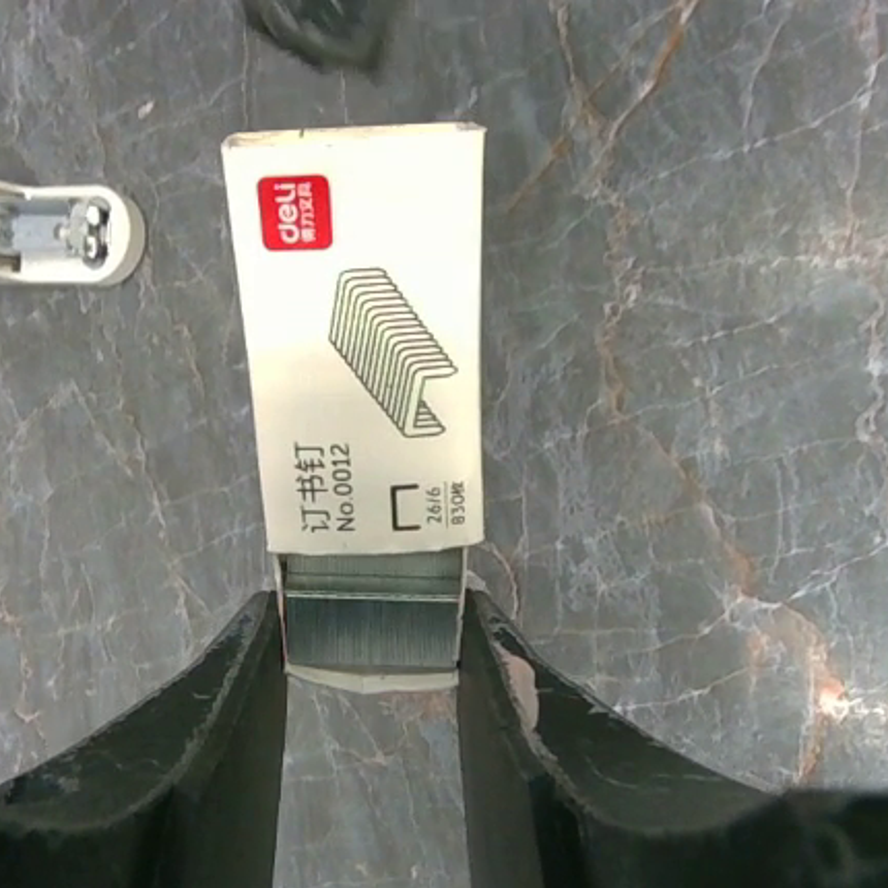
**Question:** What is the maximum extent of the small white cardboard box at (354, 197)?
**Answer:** Around 5.4 cm

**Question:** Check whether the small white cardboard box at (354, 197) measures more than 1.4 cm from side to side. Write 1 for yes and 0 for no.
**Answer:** 1

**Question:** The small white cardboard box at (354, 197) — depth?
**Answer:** Around 10.2 cm

